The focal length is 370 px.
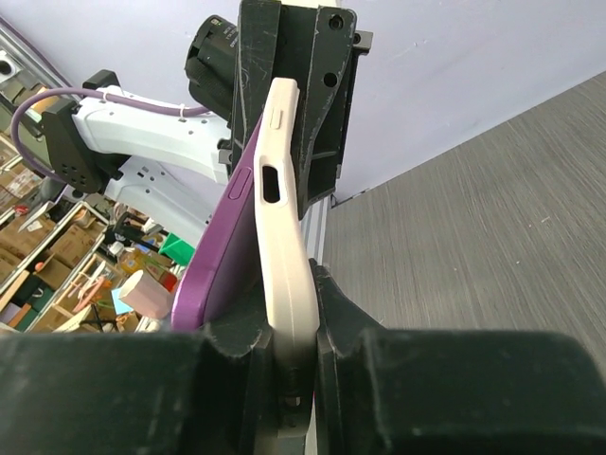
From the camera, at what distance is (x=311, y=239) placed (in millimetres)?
730

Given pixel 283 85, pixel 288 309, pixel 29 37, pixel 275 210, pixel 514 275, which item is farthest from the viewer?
pixel 29 37

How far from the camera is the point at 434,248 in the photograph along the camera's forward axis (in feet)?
1.702

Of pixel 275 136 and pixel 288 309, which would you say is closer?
pixel 288 309

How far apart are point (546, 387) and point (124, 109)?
1.412 feet

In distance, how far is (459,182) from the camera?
1.897ft

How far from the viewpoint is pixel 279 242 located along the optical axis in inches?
3.92

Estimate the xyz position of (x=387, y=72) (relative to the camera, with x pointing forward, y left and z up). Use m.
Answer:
(0.649, -0.147, 0.272)

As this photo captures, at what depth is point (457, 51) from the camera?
0.613 metres

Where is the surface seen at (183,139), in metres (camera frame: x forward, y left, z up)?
(0.360, 0.118, 0.085)

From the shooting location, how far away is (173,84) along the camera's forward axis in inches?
28.08

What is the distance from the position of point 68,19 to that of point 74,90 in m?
0.384

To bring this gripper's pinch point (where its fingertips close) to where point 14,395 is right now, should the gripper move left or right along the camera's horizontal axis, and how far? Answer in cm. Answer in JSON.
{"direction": "left", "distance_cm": 2.1}

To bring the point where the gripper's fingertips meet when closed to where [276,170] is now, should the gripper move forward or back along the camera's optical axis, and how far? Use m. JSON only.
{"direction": "back", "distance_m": 0.029}

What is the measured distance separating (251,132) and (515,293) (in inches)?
13.88

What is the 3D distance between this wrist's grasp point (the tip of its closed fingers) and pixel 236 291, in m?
0.045

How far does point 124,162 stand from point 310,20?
0.335 metres

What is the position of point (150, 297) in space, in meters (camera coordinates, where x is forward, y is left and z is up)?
(0.852, 0.356, -0.162)

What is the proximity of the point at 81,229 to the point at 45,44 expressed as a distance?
11.898ft

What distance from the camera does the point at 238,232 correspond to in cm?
11.3

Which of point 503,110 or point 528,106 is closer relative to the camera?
point 528,106

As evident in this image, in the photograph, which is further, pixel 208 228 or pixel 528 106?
pixel 528 106

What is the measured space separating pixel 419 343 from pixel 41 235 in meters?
4.250

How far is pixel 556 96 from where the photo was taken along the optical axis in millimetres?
577

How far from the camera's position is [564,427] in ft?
0.094

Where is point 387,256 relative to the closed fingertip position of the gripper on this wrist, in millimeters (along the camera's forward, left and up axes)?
(418, -130, -27)

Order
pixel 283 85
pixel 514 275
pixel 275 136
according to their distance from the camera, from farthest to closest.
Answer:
1. pixel 514 275
2. pixel 283 85
3. pixel 275 136
